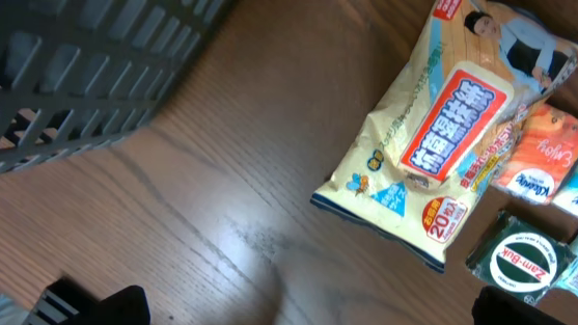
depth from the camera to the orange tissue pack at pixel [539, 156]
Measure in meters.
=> Somewhere near 0.268 meters.
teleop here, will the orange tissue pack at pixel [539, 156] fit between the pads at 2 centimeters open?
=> No.
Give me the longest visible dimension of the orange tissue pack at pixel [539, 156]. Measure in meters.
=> I'd put the orange tissue pack at pixel [539, 156] at 0.074 meters.
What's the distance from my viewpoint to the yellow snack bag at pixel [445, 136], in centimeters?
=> Depth: 26.6 centimeters.
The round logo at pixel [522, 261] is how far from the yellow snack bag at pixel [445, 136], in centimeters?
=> 13.1 centimeters or so.
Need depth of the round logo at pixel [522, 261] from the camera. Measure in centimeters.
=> Maybe 28.9 centimeters.
